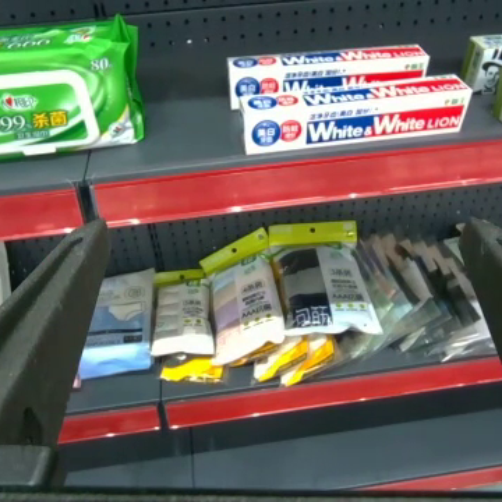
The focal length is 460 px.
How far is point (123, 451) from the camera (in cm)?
100.4
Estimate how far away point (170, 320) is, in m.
0.76
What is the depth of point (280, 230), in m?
0.80
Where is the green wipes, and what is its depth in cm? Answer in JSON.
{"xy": [11, 91], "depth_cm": 38.9}
